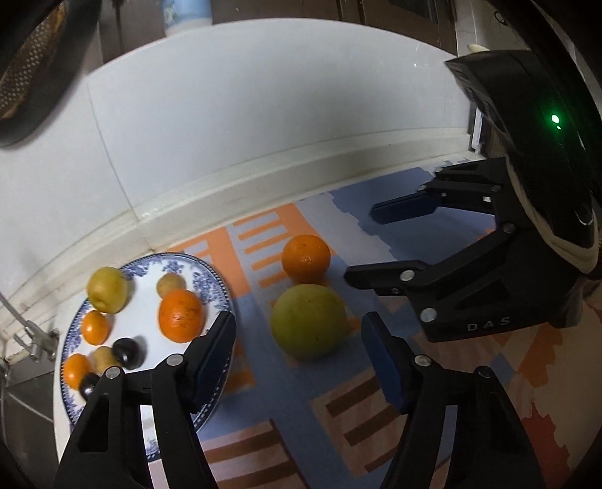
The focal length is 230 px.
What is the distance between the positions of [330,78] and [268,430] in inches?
14.40

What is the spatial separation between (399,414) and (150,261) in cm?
27.1

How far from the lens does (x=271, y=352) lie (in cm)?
15.1

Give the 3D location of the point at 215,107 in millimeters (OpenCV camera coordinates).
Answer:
(-92, -165, 206)

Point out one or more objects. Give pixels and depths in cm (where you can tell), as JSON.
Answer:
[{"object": "blue-and-white plate", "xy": [210, 278], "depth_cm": 19.4}, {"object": "large yellow-green fruit", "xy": [308, 320], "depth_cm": 12.6}, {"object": "orange", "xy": [306, 259], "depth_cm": 17.8}, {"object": "dark pan", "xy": [34, 71]}]

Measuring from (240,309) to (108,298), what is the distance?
137 millimetres

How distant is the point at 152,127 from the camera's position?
18.6 cm

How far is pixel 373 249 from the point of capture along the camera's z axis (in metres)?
0.214

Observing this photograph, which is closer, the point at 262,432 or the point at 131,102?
the point at 262,432

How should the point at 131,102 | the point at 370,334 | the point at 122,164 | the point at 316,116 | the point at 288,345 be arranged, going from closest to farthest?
the point at 370,334
the point at 288,345
the point at 131,102
the point at 122,164
the point at 316,116

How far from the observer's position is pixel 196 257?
215 mm

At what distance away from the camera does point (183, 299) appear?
15.2 cm

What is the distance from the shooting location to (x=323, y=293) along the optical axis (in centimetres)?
13.6

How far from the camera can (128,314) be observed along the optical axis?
18.1 cm

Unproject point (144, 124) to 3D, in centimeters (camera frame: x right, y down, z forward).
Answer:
(-16.6, -14.1, 17.8)

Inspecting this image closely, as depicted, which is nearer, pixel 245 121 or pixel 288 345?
pixel 288 345

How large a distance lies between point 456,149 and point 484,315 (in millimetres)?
529

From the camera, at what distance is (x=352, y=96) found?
264 mm
